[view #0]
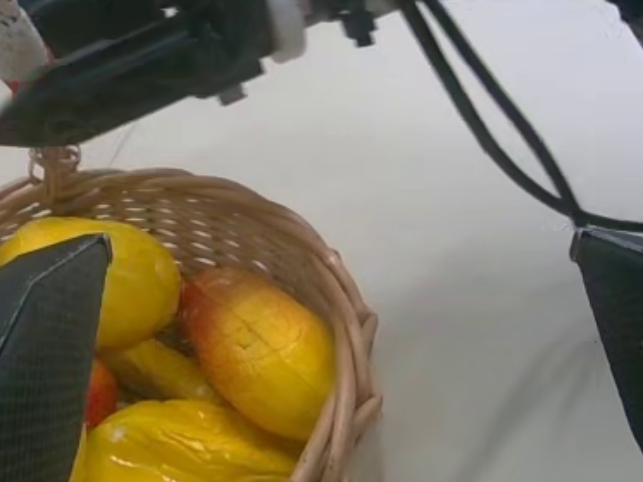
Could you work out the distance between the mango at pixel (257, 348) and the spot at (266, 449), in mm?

32 mm.

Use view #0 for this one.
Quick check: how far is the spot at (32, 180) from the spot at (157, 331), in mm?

78 mm.

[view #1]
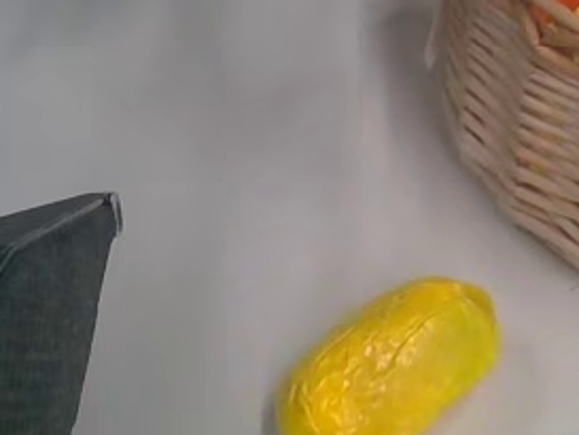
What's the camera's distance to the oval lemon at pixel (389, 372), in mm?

243 mm.

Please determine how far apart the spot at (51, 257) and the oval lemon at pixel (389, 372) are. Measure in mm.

172 mm.

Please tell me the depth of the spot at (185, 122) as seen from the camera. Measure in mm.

352 mm.

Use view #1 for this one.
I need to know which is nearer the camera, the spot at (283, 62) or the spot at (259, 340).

The spot at (259, 340).

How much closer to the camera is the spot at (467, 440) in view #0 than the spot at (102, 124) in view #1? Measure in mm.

68 mm.

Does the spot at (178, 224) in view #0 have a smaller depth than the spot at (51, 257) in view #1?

No.

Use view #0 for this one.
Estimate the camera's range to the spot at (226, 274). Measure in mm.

260 mm.

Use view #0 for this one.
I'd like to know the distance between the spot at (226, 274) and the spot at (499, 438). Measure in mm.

131 mm.

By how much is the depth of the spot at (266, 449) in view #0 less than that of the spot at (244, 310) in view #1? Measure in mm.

76 mm.

